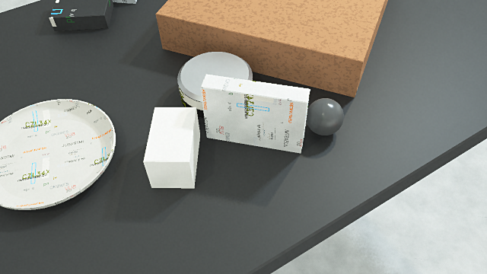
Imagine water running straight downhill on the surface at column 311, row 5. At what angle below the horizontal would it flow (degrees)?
0
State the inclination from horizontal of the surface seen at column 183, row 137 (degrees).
0
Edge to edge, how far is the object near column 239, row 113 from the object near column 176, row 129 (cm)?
0.8
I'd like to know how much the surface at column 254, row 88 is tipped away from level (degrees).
0
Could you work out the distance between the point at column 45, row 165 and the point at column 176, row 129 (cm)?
14.8
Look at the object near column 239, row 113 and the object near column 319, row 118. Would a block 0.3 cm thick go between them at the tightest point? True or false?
True.
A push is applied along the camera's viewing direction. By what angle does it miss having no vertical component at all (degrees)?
50
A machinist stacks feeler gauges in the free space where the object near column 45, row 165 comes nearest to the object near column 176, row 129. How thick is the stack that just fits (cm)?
4.2
